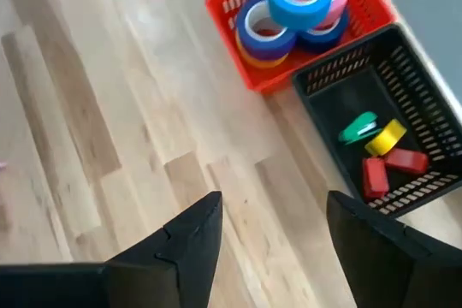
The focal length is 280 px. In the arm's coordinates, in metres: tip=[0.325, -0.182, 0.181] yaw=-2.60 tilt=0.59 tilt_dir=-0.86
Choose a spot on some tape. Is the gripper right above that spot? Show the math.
Tape: pixel (283, 21)
Going straight down, the gripper lands at: (282, 210)
Offset right in the image ~ 0.005 m
Offset up in the image ~ 0.173 m
Image right, in the arm's axes = (cos(yaw), sin(yaw)) = (cos(-2.60), sin(-2.60)) = (-0.857, -0.516)
Image up, in the arm's axes = (-sin(yaw), cos(yaw)) = (0.516, -0.857)
Move = offset right * image right + offset up * image up = 0.005 * (-0.857, -0.516) + 0.173 * (0.516, -0.857) = (0.085, -0.151) m
New position = tip + move = (0.325, -0.182) + (0.085, -0.151) = (0.410, -0.333) m
Length of the move = sqrt(0.085**2 + (-0.151)**2) = 0.173 m
Lined up (within 0.02 m)? 0.173 >= 0.02, so no
